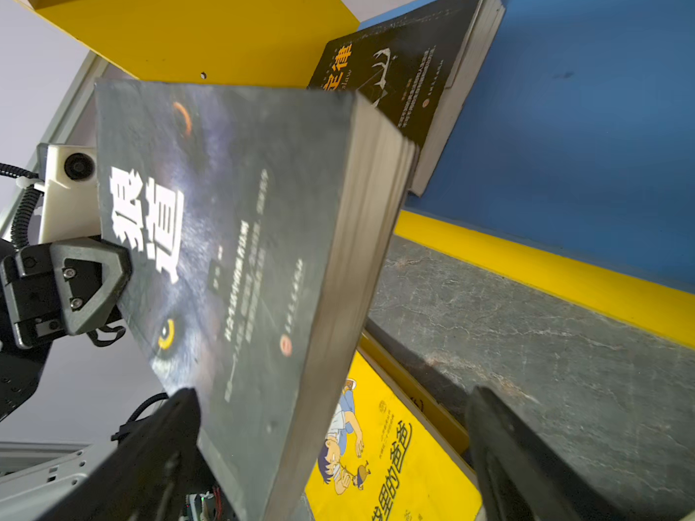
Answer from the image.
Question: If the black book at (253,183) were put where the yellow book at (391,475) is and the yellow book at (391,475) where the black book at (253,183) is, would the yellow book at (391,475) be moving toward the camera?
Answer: Yes

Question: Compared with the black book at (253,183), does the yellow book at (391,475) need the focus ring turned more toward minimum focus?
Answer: No

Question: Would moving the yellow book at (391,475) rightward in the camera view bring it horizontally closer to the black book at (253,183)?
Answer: No

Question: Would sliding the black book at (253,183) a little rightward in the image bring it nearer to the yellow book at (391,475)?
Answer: Yes

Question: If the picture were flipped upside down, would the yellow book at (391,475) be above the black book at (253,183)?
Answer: Yes

